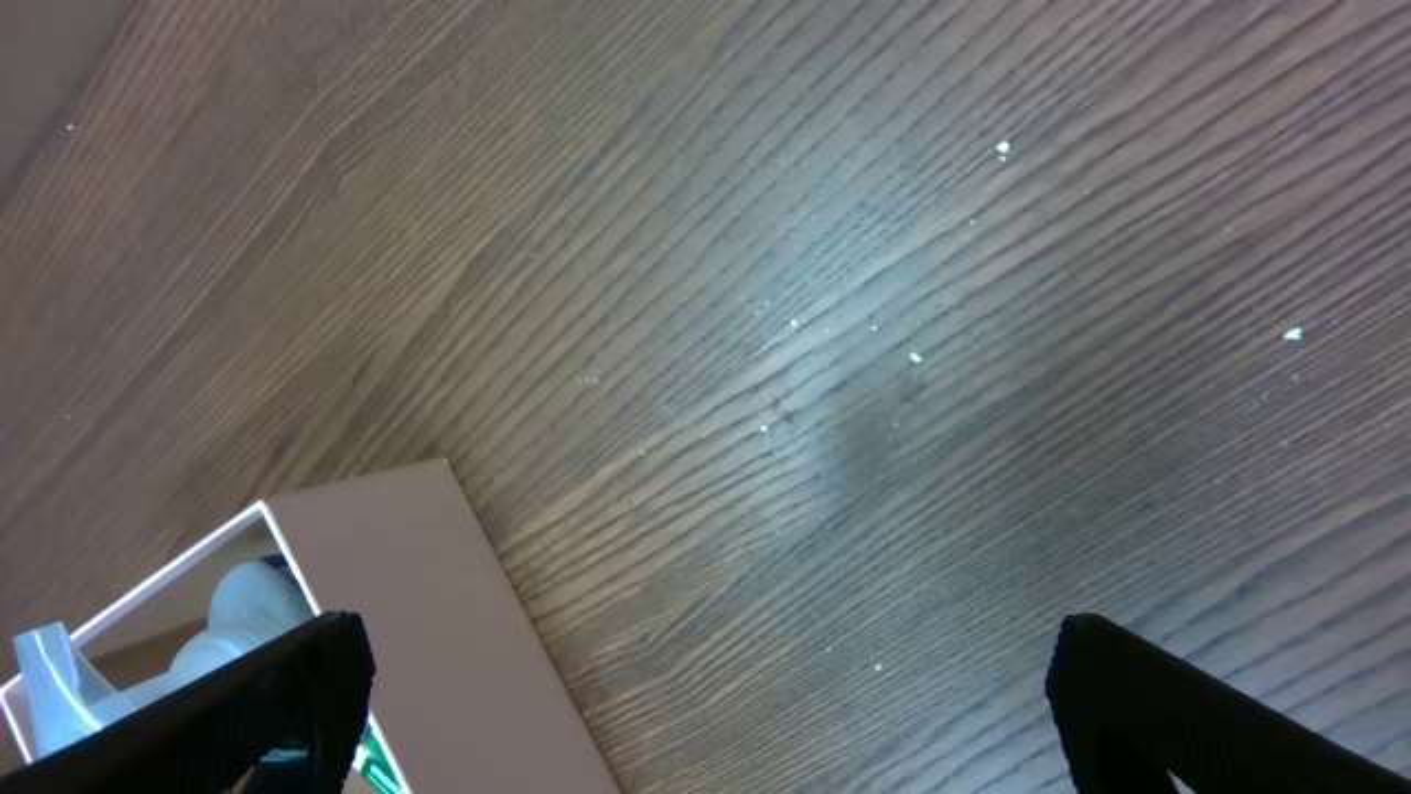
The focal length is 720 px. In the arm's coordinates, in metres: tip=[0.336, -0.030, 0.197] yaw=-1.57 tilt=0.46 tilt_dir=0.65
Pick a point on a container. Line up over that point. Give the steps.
Container: pixel (444, 596)
Where the gripper would land: (846, 447)
Error right in the picture ≈ -0.166 m
Error up in the picture ≈ -0.068 m
Picture right, in the arm's axes = (cos(yaw), sin(yaw)) = (cos(-1.57), sin(-1.57)) = (0.001, -1.000)
Picture up, in the arm's axes = (-sin(yaw), cos(yaw)) = (1.000, 0.001)
Move = error right × picture right + error up × picture up = -0.166 × (0.001, -1.000) + (-0.068) × (1.000, 0.001) = (-0.068, 0.166) m
New position = tip + move = (0.336, -0.030) + (-0.068, 0.166) = (0.268, 0.136) m
Length of the move = √((-0.068)² + 0.166²) = 0.179 m
Lined up to begin with (within 0.02 m)? 0.179 ≥ 0.02, so no
